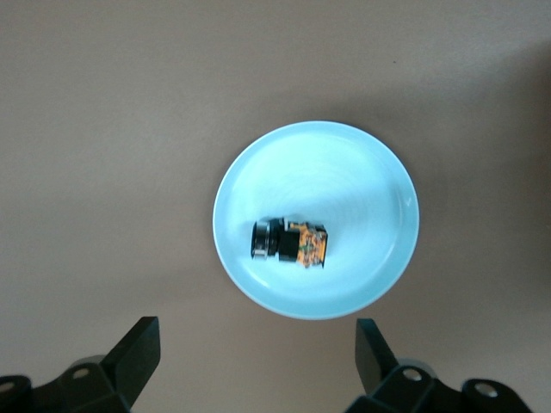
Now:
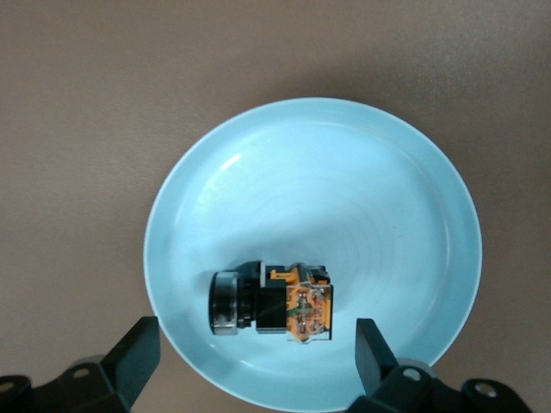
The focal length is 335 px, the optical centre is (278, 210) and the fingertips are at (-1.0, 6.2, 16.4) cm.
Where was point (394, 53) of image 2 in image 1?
[379, 98]
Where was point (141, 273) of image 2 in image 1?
[209, 219]
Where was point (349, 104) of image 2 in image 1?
[348, 127]
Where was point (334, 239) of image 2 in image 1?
[331, 208]
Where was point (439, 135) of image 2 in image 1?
[400, 150]
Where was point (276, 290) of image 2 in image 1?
[293, 233]
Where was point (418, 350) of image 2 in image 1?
[378, 283]
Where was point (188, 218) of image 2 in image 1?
[240, 187]
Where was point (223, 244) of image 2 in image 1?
[261, 205]
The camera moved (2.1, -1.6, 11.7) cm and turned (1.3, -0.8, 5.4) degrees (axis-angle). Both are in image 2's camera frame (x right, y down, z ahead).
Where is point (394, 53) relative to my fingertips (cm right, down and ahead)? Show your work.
Same point in image 1: (379, 98)
Lens distortion: small
With the camera's turn undone = (379, 98) rotated by (-1.3, 0.8, -5.4) degrees = (373, 97)
Shift in y = 97 - 53 = 44 px
Pixels from centre = 97 - 210 = -113 px
Depth = (focal length × move down - pixels from centre × move ahead) / shift = (335 × (-1.6) - (-113) × 11.7) / 44 = (-536 - (-1322.1)) / 44 = 786.1 / 44 = 17.9 cm
Right of the camera = (x - centre x) × depth / focal length = (394 - 278) × 17.9 / 335 = 6.2 cm
Down from the camera = (y - centre y) × depth / focal length = (53 - 210) × 17.9 / 335 = -8.4 cm
From the fingertips = (right, down, depth) - fingertips = (6.2, -8.4, 17.9) - (-1.0, 6.2, 16.4) = (7.2, -14.6, 1.5) cm
Would the fingertips close on that exact spot? no
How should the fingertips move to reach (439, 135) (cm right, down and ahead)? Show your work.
Same point in image 1: (400, 150)
Lens distortion: small
With the camera's turn undone = (400, 150) rotated by (-1.3, 0.8, -5.4) degrees = (399, 146)
Shift in x = 399 - 439 = -40 px
Pixels from centre = 399 - 278 = 121 px
Depth = (focal length × move right - pixels from centre × move ahead) / shift = (335 × 2.1 - 121 × 11.7) / (-40) = (703.5 - 1415.7) / (-40) = -712.2 / (-40) = 17.8 cm
Right of the camera = (x - centre x) × depth / focal length = (439 - 278) × 17.8 / 335 = 8.6 cm
Down from the camera = (y - centre y) × depth / focal length = (135 - 210) × 17.8 / 335 = -4.0 cm
From the fingertips = (right, down, depth) - fingertips = (8.6, -4.0, 17.8) - (-1.0, 6.2, 16.4) = (9.6, -10.2, 1.4) cm
Would the fingertips close on that exact spot? no
